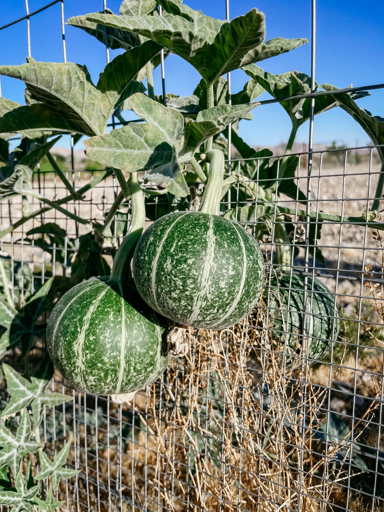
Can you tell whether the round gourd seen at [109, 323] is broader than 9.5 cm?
Yes
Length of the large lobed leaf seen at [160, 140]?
18.5 cm
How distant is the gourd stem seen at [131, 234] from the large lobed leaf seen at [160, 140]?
13.5 cm
